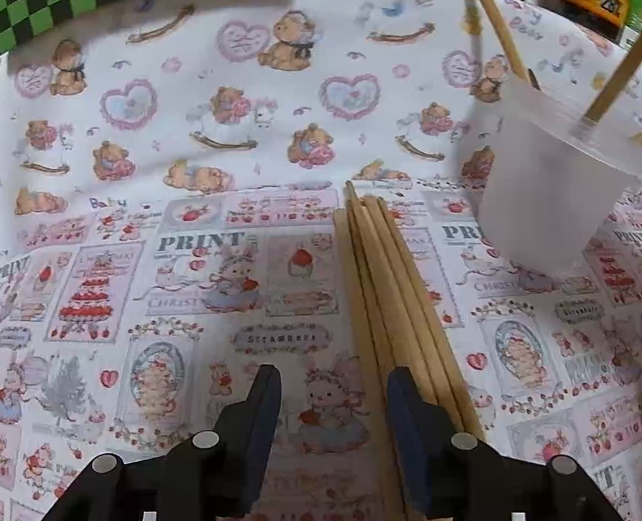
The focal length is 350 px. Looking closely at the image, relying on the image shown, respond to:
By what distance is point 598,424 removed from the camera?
117 millimetres

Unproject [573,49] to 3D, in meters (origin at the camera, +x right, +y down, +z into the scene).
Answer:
(0.177, -0.155, 0.163)

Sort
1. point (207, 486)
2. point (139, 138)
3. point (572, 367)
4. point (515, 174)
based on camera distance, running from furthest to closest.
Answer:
point (139, 138)
point (515, 174)
point (572, 367)
point (207, 486)

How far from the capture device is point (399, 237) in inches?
7.57

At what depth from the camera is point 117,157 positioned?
190 millimetres

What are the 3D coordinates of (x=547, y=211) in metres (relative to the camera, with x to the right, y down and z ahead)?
(0.119, -0.028, 0.155)

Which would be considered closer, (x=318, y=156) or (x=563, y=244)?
(x=563, y=244)

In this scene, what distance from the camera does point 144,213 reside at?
21.6 cm

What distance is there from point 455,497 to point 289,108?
204mm

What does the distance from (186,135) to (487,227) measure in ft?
0.642

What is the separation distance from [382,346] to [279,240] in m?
0.086

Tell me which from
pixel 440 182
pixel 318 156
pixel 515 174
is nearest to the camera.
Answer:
pixel 515 174

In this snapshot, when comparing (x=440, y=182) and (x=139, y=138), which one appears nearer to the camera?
(x=139, y=138)

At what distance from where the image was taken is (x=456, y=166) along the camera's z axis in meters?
0.242

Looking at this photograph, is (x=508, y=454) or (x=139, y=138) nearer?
(x=508, y=454)

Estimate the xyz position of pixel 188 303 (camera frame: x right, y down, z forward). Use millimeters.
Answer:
(-68, 21, 167)

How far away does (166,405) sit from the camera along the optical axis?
0.425 feet

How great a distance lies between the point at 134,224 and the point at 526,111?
0.239 metres

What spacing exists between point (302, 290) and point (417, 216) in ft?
0.306

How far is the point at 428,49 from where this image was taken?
17.2 cm

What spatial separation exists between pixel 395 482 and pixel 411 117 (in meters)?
0.206

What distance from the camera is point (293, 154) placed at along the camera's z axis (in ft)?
0.722

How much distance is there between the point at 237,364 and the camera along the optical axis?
14.5 cm
